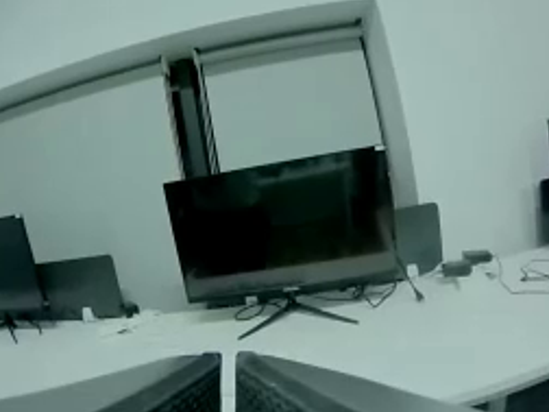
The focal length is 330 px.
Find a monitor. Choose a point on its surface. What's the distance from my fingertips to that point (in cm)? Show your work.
Where the fingertips would meet: at (213, 357), depth ≈ 10.7 cm
Monitor: at (310, 225), depth ≈ 87.3 cm
Forward = object depth − fingertip depth = 87.3 − 10.7 = 76.6 cm
Right of the fingertips ≈ 21.2 cm
Down from the fingertips ≈ 1.2 cm
Total distance = √(forward² + right² + down²) = √(76.6² + 21.2² + 1.2²) = 79.5 cm
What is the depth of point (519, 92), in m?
1.02
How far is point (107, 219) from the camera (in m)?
1.35
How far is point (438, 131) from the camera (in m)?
1.05
